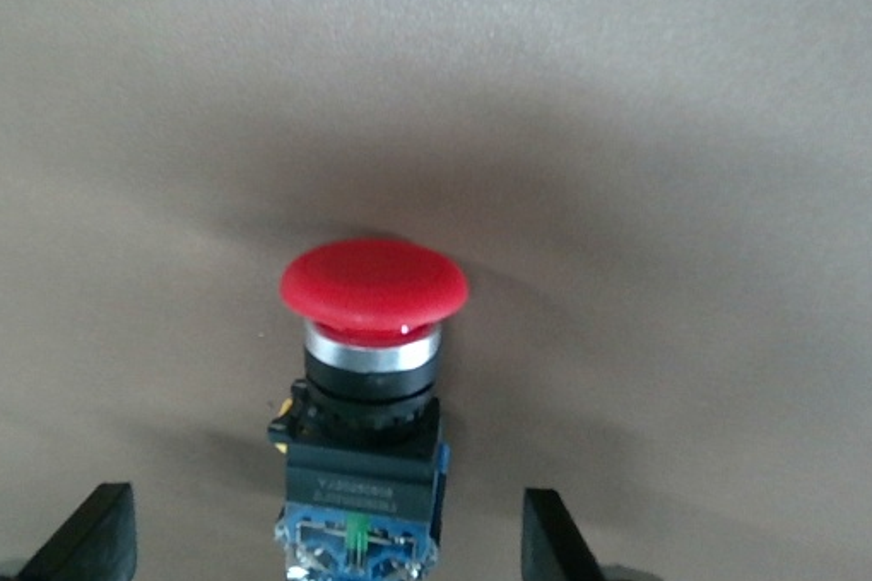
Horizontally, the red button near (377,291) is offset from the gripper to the right.
